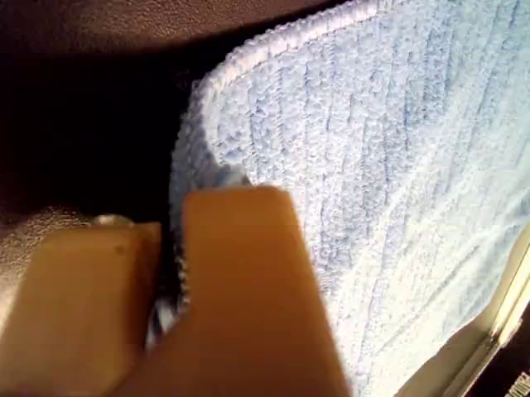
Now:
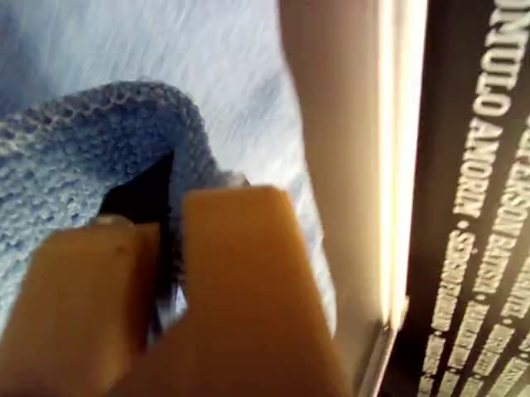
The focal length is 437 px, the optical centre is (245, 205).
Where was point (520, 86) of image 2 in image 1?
out of view
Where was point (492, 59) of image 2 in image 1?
out of view
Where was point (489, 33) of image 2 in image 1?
out of view
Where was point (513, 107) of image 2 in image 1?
out of view
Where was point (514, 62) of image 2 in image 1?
out of view
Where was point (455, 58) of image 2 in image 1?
out of view
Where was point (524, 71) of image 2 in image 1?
out of view
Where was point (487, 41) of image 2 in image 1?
out of view
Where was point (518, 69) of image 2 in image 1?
out of view
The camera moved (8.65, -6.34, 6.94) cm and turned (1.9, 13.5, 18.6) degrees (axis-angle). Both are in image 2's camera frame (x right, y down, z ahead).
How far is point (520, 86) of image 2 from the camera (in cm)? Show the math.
Same point in image 1: out of view, so can't triangulate
Depth ≈ 35.9 cm
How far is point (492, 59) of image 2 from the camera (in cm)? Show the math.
Same point in image 1: out of view, so can't triangulate
Depth ≈ 35.2 cm
